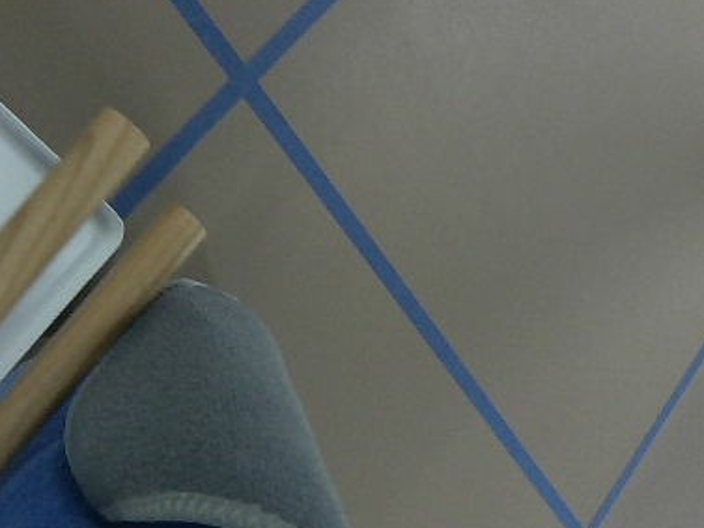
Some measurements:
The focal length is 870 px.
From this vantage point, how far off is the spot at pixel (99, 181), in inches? Its depth is about 9.0 in.
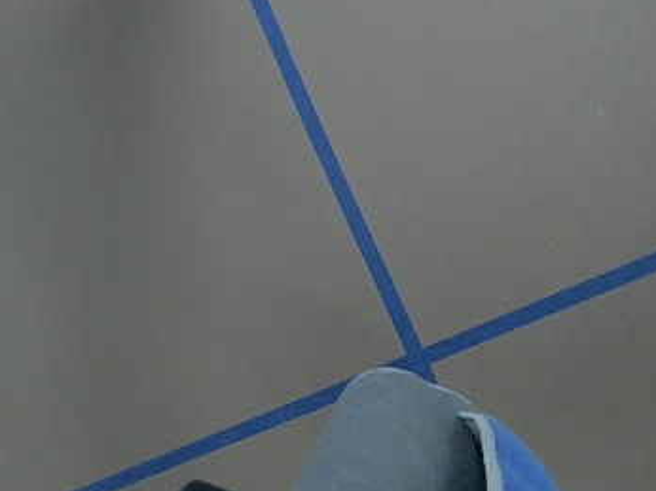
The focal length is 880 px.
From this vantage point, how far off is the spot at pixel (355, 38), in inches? Its depth is about 21.3 in.
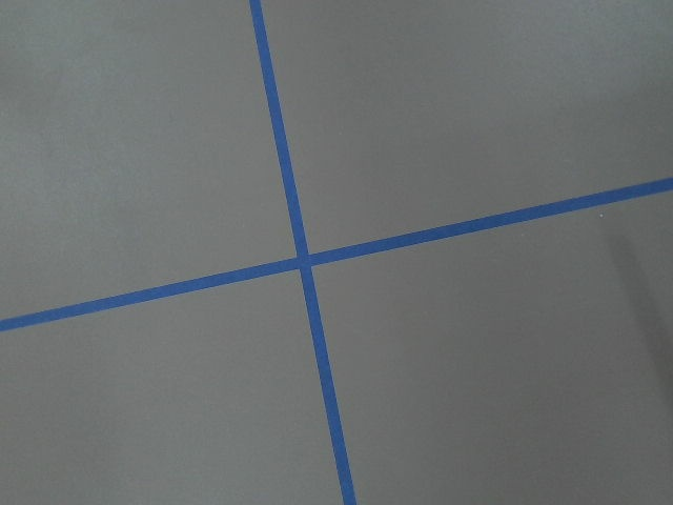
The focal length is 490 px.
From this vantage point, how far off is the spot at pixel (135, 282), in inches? Its depth is about 17.0 in.
